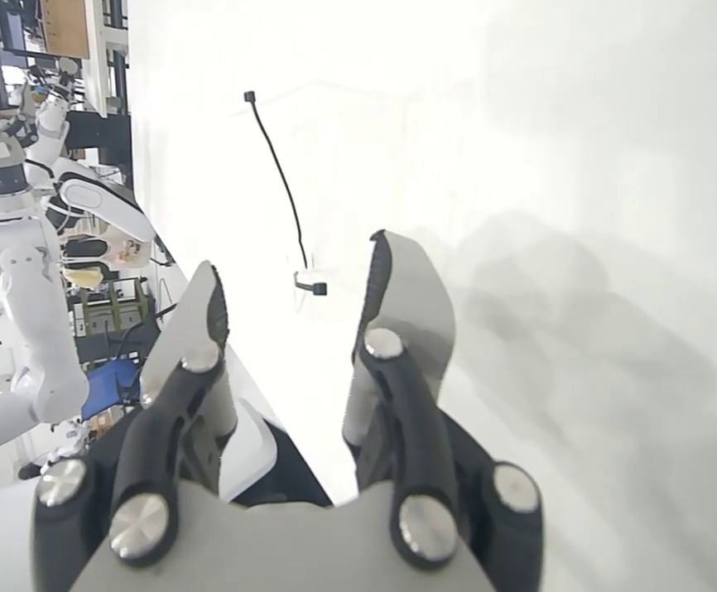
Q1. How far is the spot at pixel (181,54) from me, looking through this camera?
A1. Around 14.1 inches.

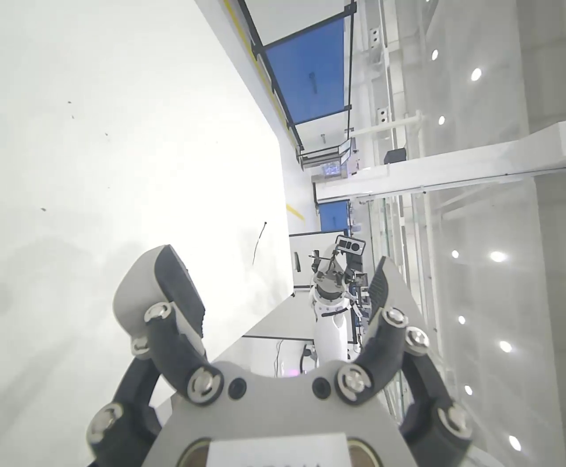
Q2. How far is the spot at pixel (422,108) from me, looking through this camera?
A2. Around 171.9 inches.

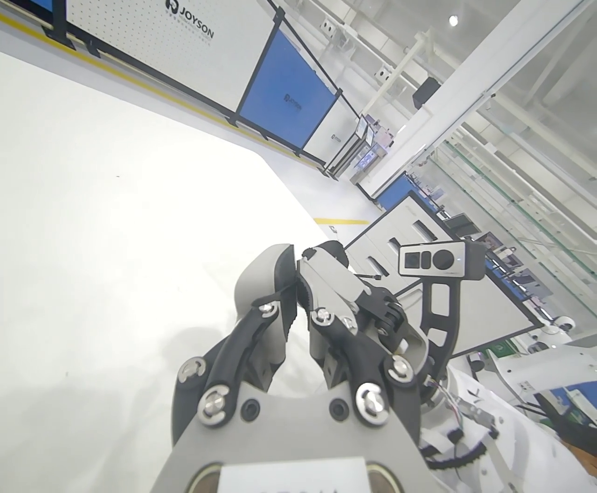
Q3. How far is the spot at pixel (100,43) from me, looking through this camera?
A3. Around 54.7 inches.

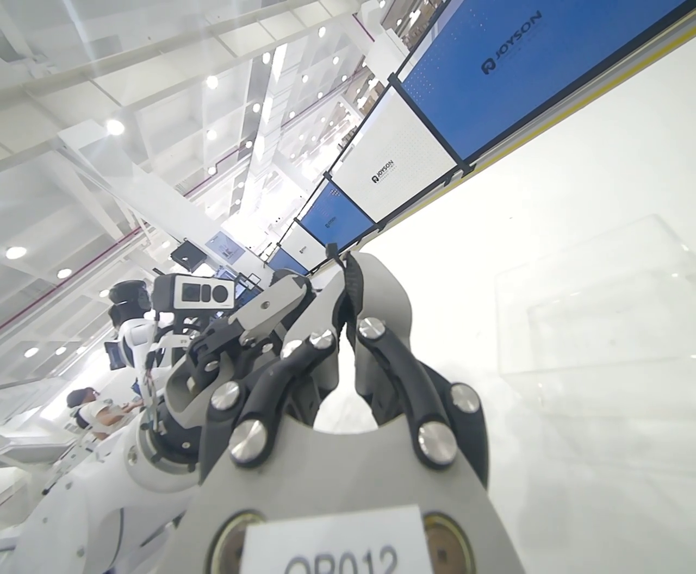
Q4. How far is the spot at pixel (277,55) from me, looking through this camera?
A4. Around 226.0 inches.

